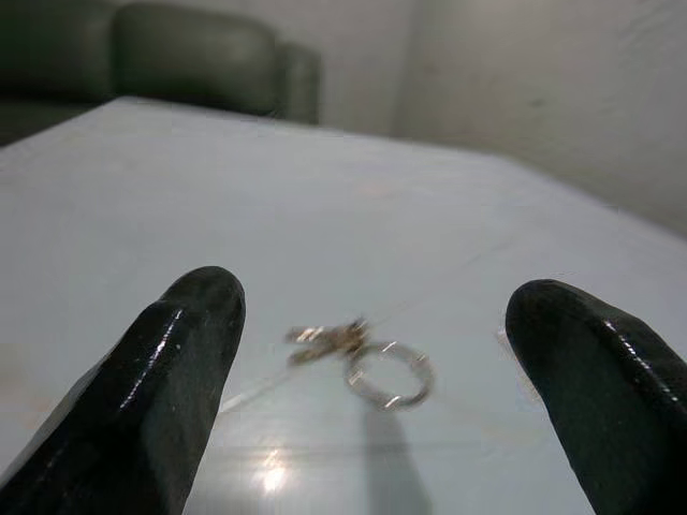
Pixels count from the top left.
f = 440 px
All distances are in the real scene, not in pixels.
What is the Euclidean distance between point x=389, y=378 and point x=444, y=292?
Roughly 0.113 metres in a straight line.

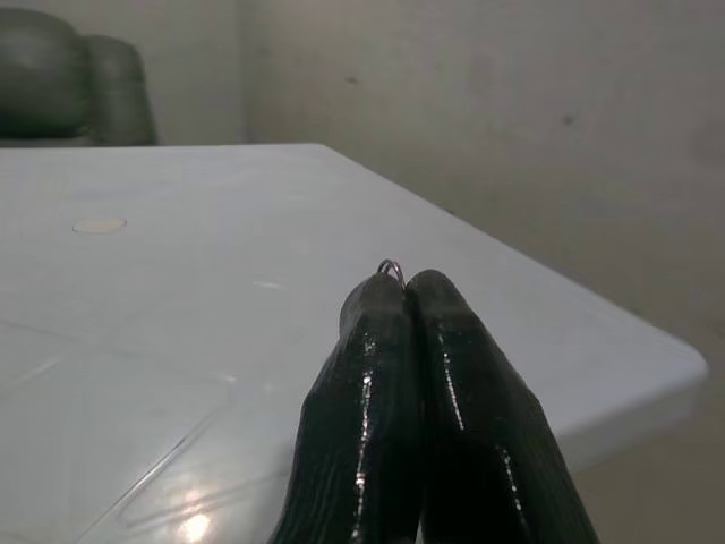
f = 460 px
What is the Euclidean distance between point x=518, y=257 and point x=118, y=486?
Roughly 0.378 metres in a straight line.

